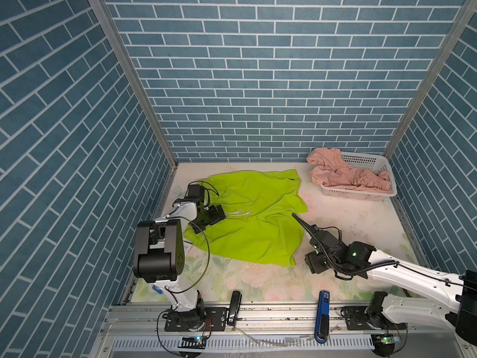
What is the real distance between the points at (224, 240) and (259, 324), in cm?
33.7
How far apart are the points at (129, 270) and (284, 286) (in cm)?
63.3
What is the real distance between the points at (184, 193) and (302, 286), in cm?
71.6
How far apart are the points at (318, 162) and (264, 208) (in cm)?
35.9
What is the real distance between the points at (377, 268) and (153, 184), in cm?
103.4
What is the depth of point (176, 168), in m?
1.250
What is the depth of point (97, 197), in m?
0.720
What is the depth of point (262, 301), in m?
0.801
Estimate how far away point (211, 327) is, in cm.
73.2
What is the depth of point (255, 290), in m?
0.819
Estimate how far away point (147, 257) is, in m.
0.482
